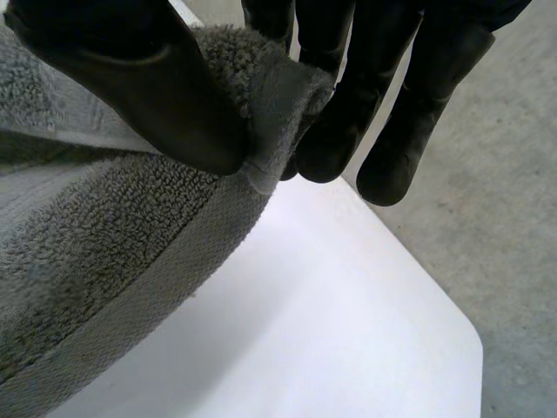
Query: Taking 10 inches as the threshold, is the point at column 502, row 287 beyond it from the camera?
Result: yes
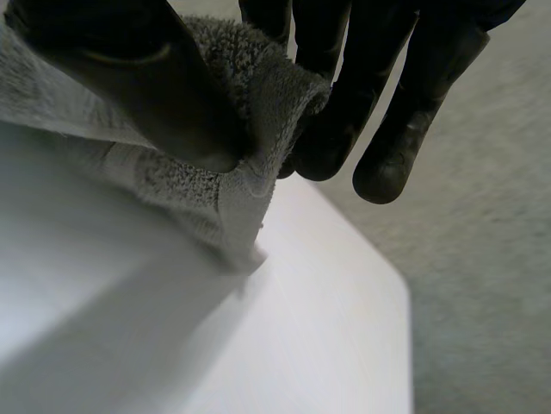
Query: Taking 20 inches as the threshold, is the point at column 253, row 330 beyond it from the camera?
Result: no
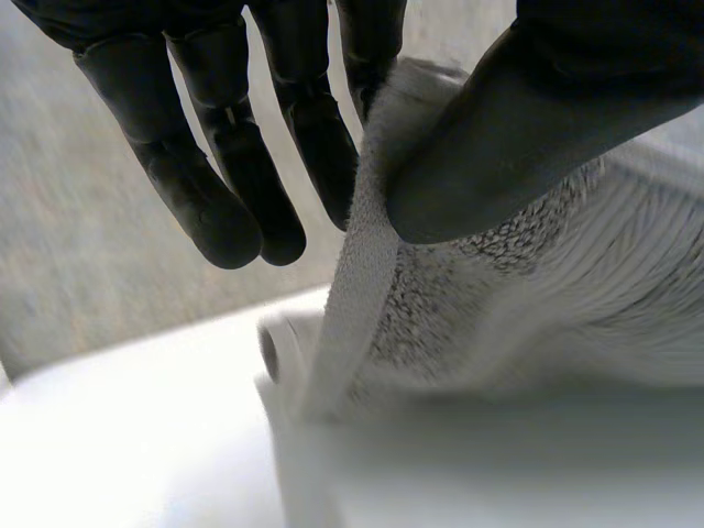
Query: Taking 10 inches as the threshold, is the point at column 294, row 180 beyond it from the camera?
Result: yes
